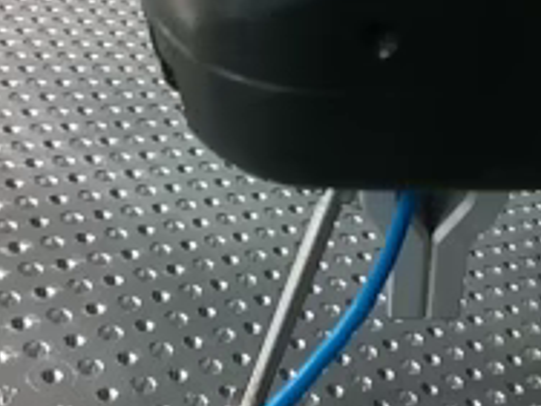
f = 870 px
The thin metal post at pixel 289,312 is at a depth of 29 centimetres.
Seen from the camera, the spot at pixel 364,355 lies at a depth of 37 centimetres.
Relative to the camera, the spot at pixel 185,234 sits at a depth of 40 centimetres.
